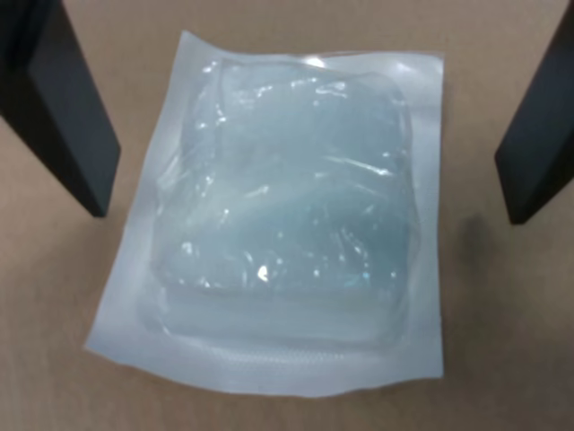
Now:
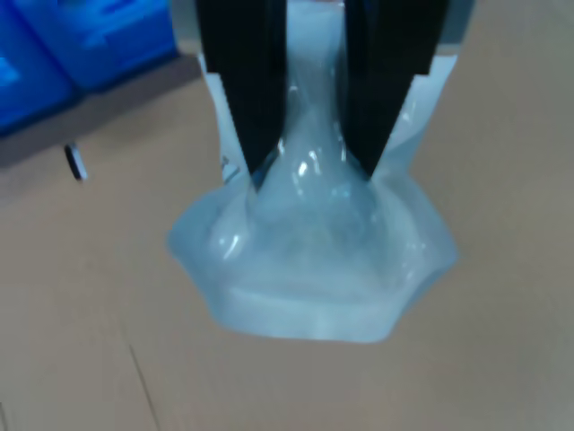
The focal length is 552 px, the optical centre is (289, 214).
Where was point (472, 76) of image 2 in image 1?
out of view
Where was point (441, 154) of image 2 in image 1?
out of view
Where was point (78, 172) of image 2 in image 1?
out of view
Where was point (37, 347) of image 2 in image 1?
out of view
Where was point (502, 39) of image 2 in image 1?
out of view
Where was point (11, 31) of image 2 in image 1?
out of view
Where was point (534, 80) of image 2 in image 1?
out of view
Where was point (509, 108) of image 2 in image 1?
out of view
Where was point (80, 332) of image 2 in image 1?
out of view
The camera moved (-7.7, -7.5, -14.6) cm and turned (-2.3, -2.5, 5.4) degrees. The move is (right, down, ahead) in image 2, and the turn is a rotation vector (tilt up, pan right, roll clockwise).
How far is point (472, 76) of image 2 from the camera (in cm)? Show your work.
In image 1: out of view, so can't triangulate
Estimated depth ≈ 34.1 cm
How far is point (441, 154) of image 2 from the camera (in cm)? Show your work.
In image 1: out of view, so can't triangulate
Estimated depth ≈ 32.2 cm
